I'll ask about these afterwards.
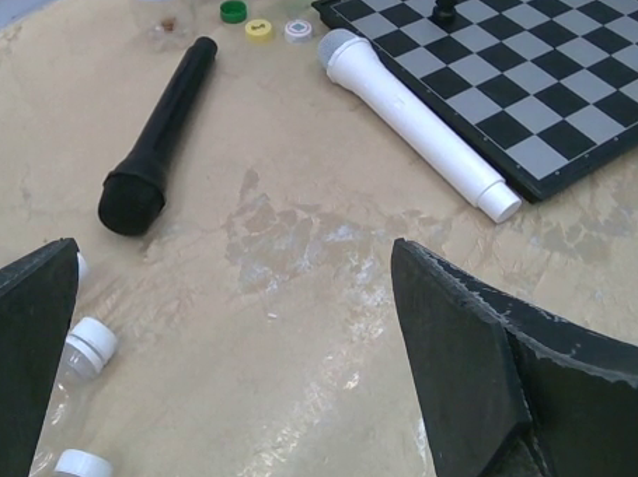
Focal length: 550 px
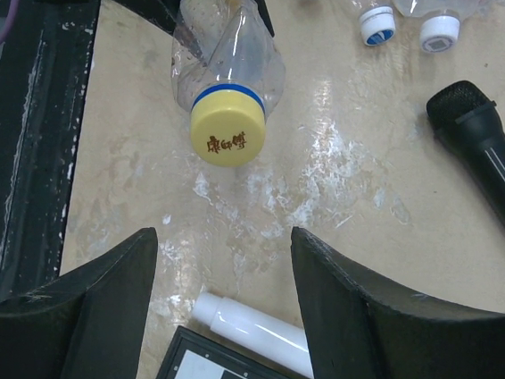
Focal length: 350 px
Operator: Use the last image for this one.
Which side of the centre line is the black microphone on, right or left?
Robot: right
